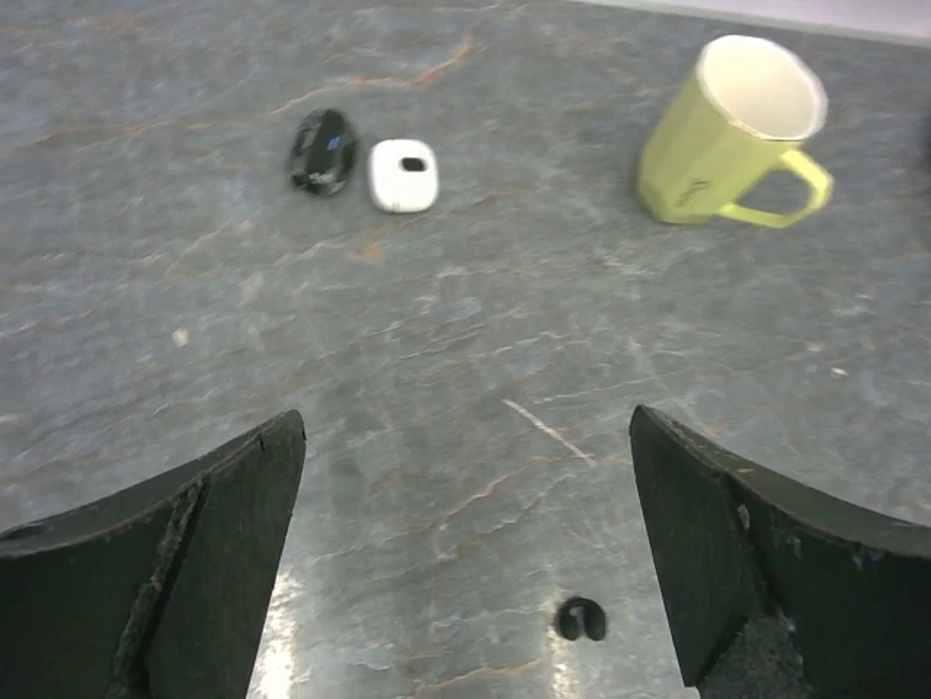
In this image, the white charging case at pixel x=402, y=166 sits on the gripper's left.
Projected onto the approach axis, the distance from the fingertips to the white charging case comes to 26.0 centimetres.
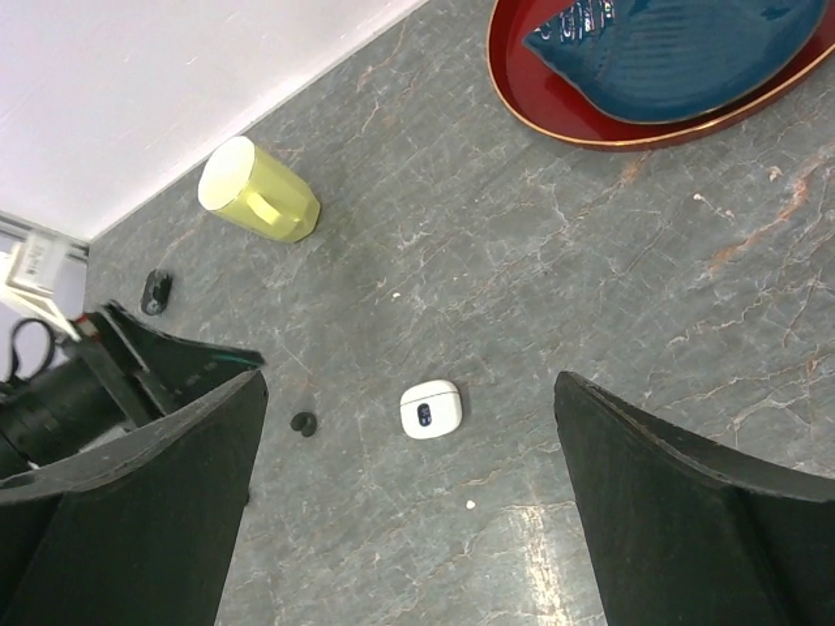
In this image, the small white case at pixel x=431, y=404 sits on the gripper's right.
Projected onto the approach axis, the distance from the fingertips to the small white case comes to 13.2 centimetres.
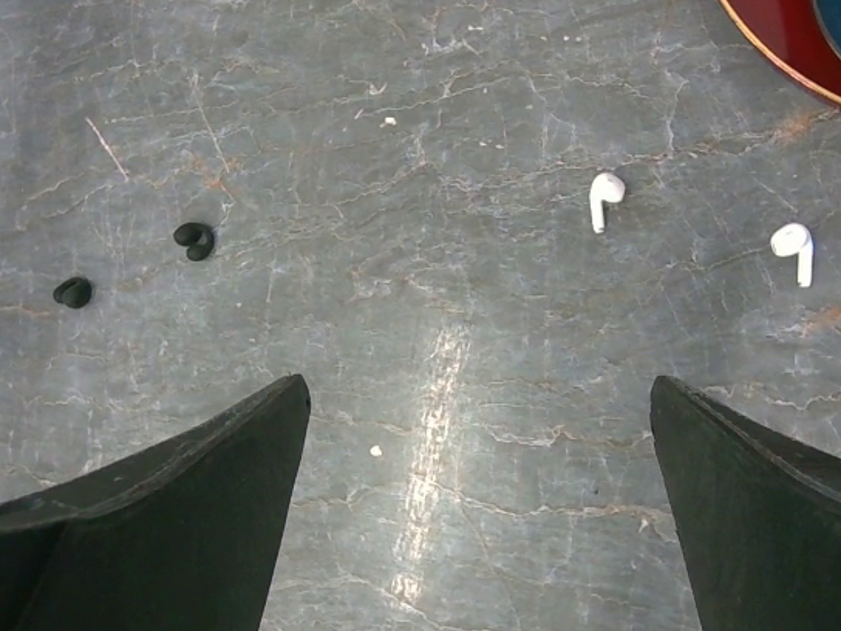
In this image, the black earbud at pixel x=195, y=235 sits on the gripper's left.
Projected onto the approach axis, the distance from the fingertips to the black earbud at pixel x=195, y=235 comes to 21.8 centimetres.
